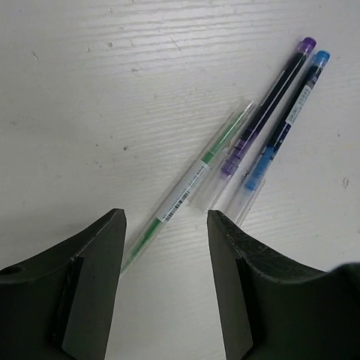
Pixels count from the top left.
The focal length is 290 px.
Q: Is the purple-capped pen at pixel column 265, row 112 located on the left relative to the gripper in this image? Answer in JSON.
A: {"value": false}
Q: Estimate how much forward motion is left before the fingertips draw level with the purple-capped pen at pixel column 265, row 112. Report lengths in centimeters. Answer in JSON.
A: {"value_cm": 8.2}
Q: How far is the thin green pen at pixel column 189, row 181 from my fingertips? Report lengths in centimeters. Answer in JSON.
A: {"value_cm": 5.5}
